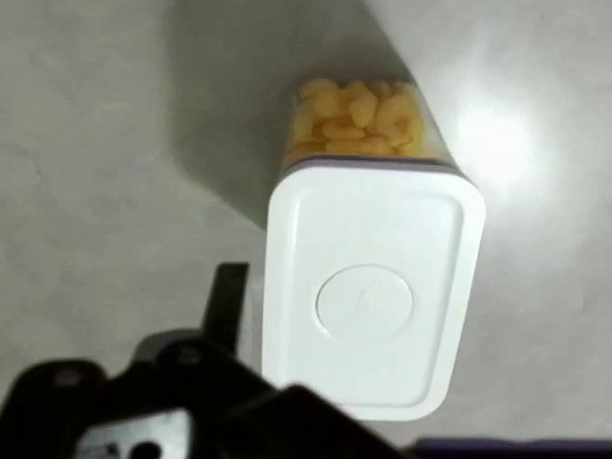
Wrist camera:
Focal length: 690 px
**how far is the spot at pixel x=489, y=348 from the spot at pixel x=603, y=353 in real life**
0.098 m

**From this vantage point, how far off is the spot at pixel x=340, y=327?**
0.366 m

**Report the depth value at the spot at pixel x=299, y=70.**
0.464 m

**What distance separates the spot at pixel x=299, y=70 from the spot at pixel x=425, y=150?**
0.134 m

